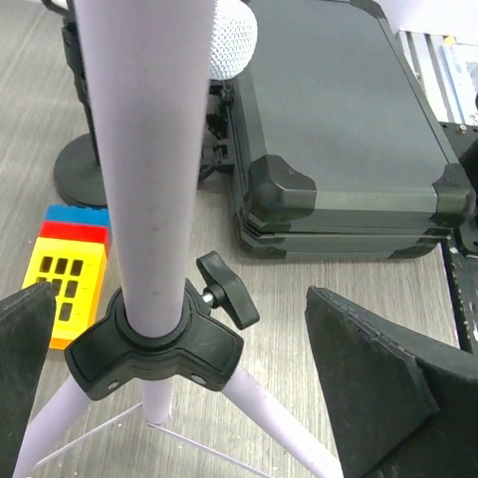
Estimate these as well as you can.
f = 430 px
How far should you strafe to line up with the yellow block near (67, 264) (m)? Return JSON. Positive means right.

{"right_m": -0.11}

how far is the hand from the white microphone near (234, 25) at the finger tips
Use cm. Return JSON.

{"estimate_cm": 15}

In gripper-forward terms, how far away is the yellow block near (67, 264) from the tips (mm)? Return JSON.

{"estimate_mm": 157}

